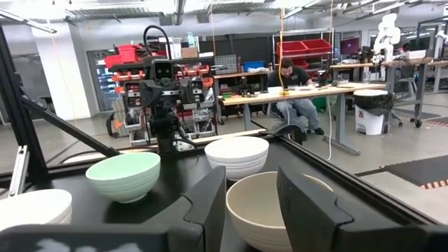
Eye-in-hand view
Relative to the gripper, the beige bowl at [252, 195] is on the right.
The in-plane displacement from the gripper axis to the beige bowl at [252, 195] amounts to 3 cm to the right and 18 cm down.
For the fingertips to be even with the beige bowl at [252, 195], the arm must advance 24 cm.
